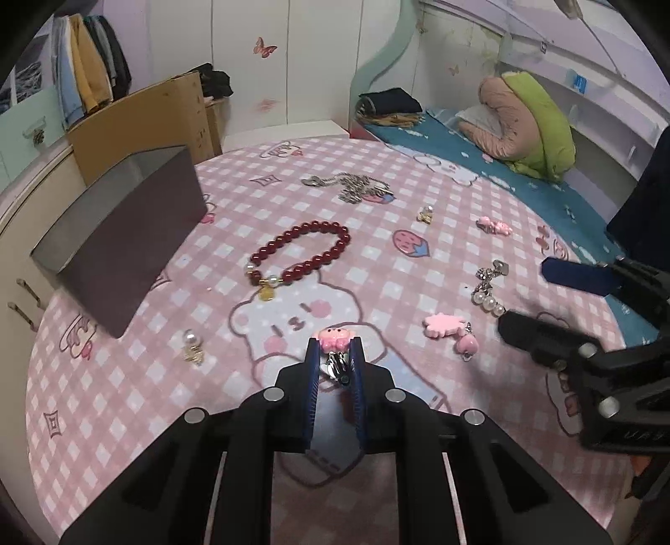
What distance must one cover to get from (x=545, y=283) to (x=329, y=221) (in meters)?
0.191

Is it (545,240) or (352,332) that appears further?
(545,240)

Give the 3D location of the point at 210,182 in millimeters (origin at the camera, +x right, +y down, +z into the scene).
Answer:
(-137, -106, 243)

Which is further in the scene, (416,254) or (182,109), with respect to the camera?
(182,109)

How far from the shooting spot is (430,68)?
1154 millimetres

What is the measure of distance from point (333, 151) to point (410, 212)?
141 mm

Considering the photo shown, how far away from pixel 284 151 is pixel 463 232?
0.741 feet

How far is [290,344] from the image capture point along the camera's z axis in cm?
13.4

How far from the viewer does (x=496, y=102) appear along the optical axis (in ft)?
3.124

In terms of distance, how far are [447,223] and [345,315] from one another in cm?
12.8

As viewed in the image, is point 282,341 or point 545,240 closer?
point 282,341

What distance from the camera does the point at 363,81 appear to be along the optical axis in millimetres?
1161

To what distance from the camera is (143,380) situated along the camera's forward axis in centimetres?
11.1

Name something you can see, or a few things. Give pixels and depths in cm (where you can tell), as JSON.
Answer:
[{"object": "silver chain", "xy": [352, 187]}, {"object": "open grey box", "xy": [126, 235], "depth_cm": 12.2}, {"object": "pink checked tablecloth", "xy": [377, 260], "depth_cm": 17.4}, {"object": "pink clip", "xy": [494, 225], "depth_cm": 20.1}, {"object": "metal clip", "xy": [334, 338], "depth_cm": 13.1}, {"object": "red bead bracelet", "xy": [302, 254]}]

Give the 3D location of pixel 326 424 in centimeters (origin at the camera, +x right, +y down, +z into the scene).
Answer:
(-0.5, 6.7, 10.8)

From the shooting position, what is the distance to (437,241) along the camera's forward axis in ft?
0.624

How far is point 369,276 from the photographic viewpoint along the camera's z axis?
0.166 metres

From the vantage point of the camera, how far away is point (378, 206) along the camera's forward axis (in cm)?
21.5
